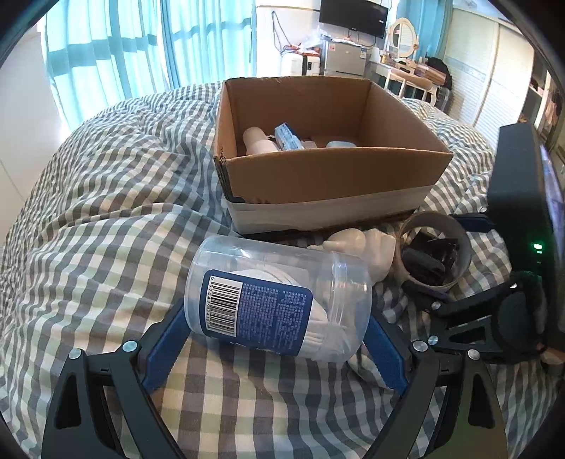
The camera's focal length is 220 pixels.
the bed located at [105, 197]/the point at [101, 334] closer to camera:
point at [101, 334]
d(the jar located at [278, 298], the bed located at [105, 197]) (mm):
175
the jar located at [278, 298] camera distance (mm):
88
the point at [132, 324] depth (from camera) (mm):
90
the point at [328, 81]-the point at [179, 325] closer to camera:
point at [179, 325]
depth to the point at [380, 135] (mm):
256
